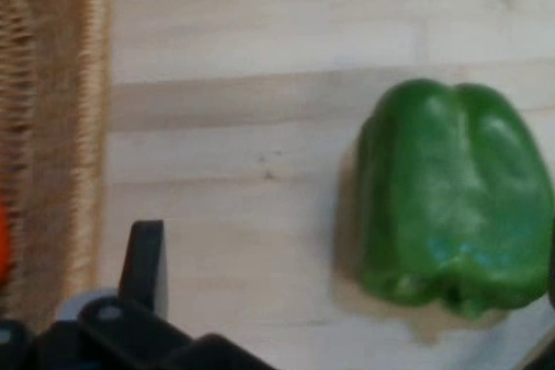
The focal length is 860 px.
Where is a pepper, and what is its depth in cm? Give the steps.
Location: (454, 195)
Opposite edges: (443, 304), (466, 84)
Apparent size = √((466 - 443)² + (304 - 84)²) = 221 px
Actual size ≈ 8.3 cm
Distance = focal length × actual size / apparent size = 860 × 8.3 / 221 = 32.3 cm
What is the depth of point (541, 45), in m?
0.388
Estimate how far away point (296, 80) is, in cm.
39.3
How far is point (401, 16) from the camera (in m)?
0.402
